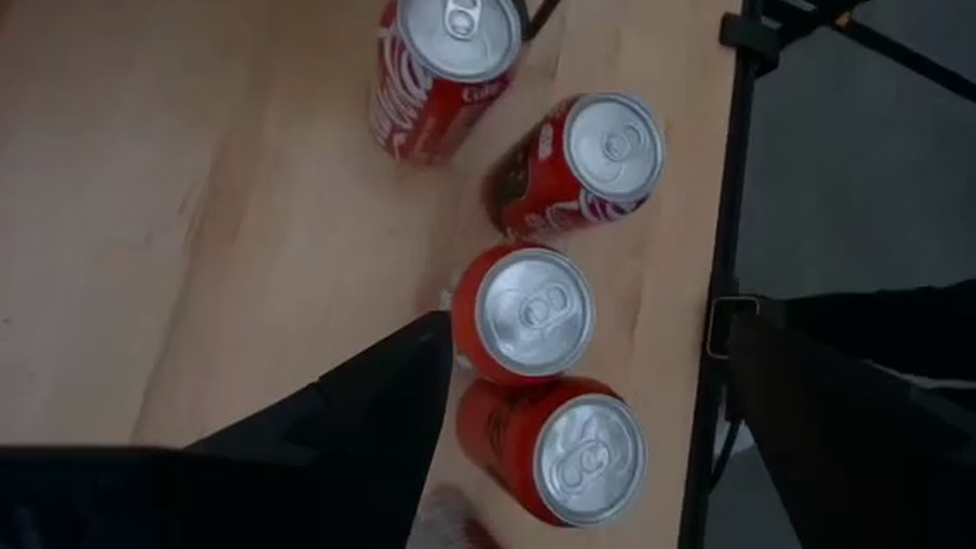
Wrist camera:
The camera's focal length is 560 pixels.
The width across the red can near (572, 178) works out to 62 mm.
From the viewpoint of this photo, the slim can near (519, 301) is 237 mm away.
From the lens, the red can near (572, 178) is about 256 mm away.
